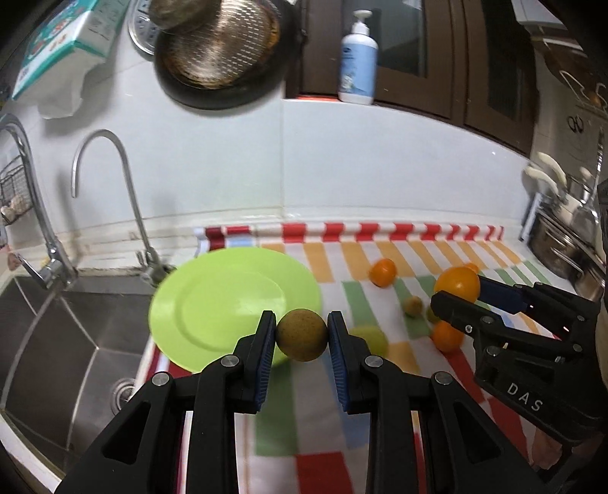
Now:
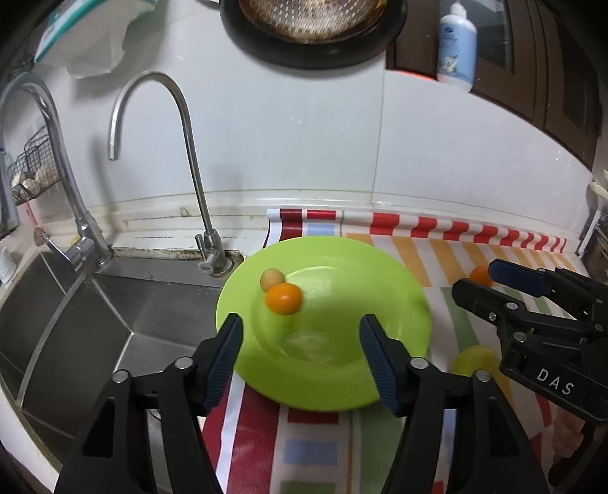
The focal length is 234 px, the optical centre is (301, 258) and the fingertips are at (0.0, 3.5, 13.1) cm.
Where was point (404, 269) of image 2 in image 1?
[306, 270]
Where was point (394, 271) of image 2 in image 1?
[295, 272]
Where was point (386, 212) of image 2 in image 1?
[294, 223]
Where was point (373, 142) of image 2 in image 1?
[276, 164]
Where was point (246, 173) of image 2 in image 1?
[177, 200]
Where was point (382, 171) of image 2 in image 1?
[289, 188]
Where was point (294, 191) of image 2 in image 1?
[217, 212]
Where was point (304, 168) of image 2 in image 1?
[222, 192]
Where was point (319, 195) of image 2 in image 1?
[237, 214]
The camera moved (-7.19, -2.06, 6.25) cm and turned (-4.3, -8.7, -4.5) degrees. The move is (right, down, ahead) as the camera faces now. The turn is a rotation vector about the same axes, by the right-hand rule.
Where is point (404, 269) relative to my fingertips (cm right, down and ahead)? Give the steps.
Match in image 1: (306, 270)
Lens distortion: too large to triangulate
Depth ≈ 26.3 cm
Right of the camera ≈ 12.4 cm
Down from the camera ≈ 1.4 cm
Offset = (right, down, depth) − fingertips = (12.4, 1.4, 26.3) − (0.0, 3.5, 13.1) = (12.4, -2.1, 13.2) cm
Between the fingers? no
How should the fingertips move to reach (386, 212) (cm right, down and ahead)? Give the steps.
Match in image 1: (294, 223)
Lens distortion: too large to triangulate
Depth ≈ 32.8 cm
Right of the camera ≈ 12.7 cm
Down from the camera ≈ -6.8 cm
Offset = (right, down, depth) − fingertips = (12.7, -6.8, 32.8) − (0.0, 3.5, 13.1) = (12.7, -10.3, 19.7) cm
Between the fingers? no
